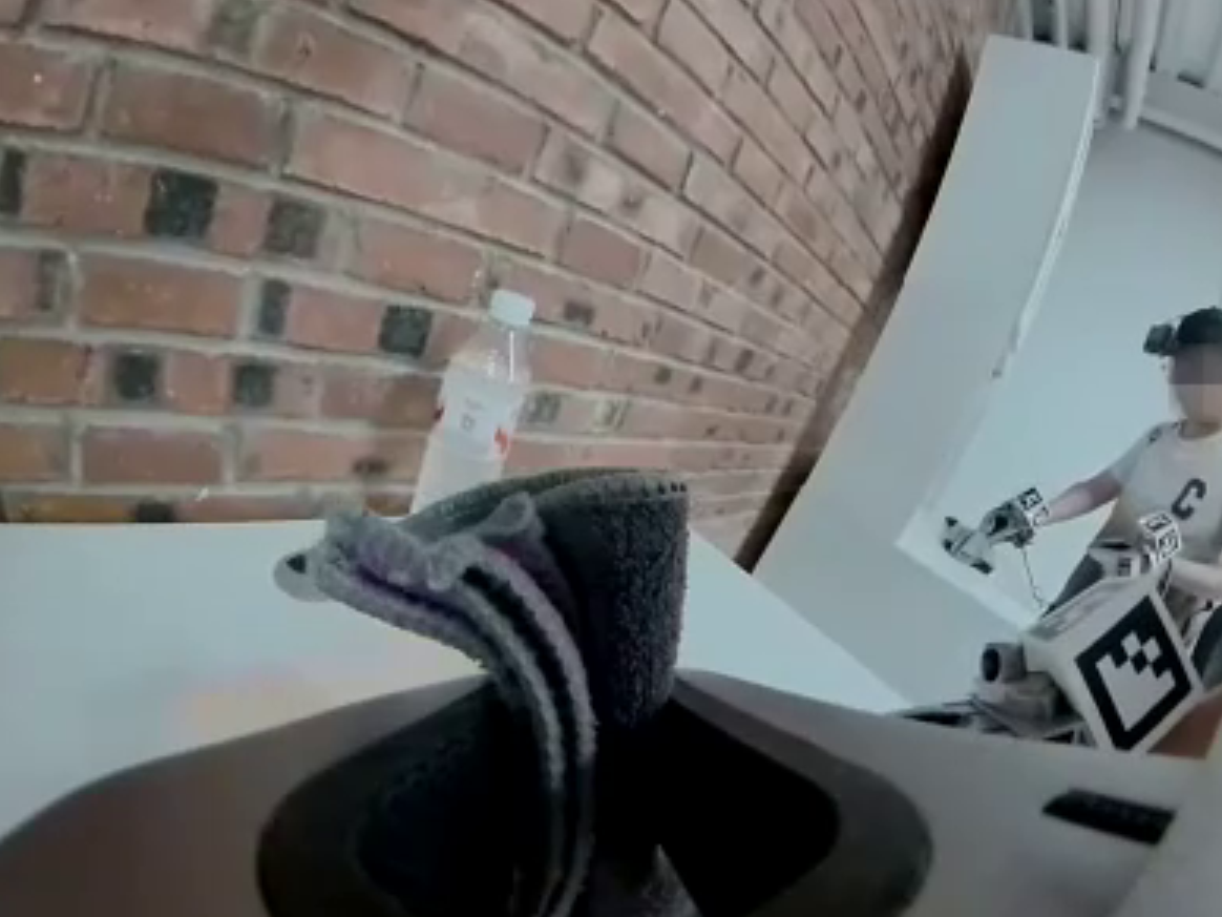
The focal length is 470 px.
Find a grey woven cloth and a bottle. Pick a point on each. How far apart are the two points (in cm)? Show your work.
Grey woven cloth: at (549, 578), depth ≈ 7.7 cm
Bottle: at (486, 376), depth ≈ 34.3 cm
Gap across the image ≈ 9.7 cm
Depth gap = 34.3 - 7.7 = 26.6 cm
Total distance = sqrt(gap across the image^2 + depth gap^2) = sqrt(9.7^2 + 26.6^2) = 28.3 cm
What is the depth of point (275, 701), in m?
0.226
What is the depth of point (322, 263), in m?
0.309
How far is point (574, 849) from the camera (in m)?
0.081
